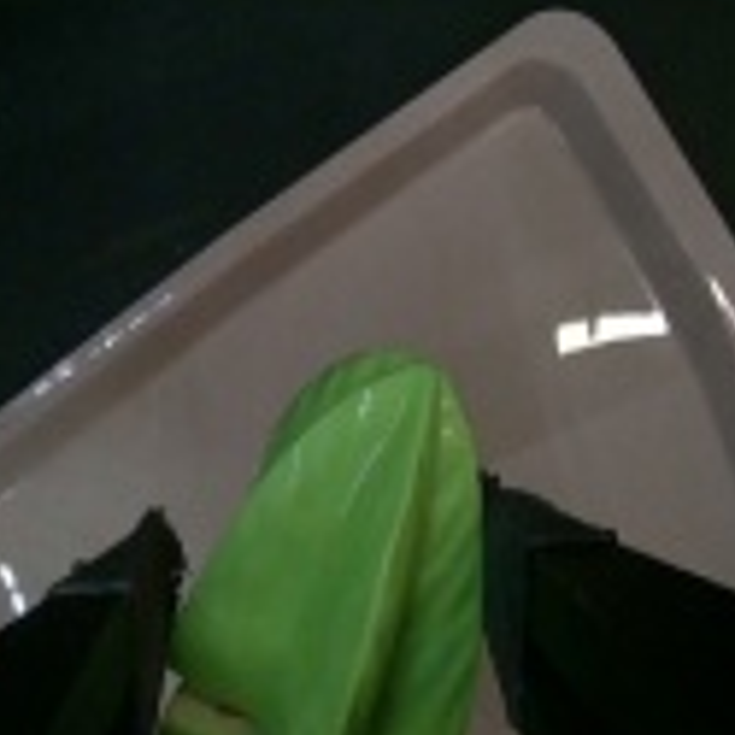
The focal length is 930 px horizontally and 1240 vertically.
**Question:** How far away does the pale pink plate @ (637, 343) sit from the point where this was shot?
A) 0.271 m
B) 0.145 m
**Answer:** A

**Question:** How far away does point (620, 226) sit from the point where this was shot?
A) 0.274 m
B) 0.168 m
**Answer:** A

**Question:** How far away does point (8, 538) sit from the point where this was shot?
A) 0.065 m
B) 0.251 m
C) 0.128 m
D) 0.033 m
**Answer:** B

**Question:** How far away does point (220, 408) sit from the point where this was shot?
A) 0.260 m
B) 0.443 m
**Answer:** A

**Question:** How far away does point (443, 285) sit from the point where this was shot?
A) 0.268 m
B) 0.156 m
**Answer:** A

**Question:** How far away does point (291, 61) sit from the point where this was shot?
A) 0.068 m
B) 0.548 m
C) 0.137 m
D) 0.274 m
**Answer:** D

